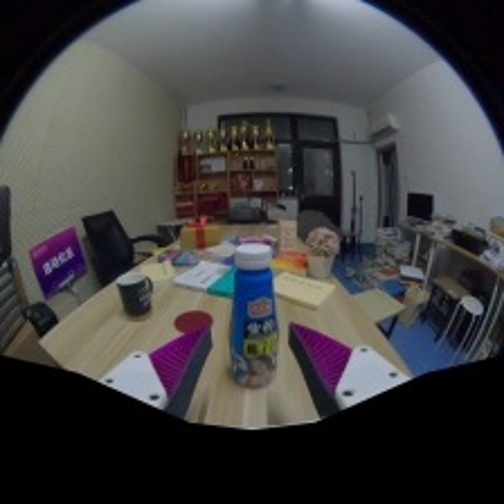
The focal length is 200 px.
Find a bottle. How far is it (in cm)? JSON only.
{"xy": [255, 327], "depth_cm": 22.0}
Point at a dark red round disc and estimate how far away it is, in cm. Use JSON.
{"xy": [190, 320], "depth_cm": 41.9}
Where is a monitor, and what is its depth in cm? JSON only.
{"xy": [417, 210], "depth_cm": 190.8}
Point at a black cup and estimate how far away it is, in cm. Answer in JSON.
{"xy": [136, 289], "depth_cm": 38.0}
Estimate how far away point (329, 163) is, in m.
3.228
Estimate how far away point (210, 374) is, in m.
0.268
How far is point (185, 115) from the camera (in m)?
2.972
